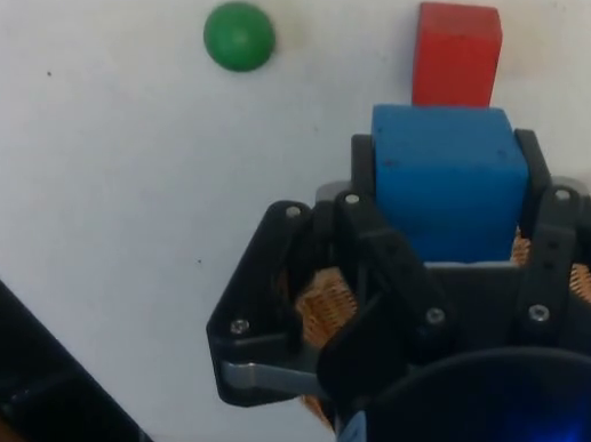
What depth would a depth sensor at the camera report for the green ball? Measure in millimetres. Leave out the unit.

423

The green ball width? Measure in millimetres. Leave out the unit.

43

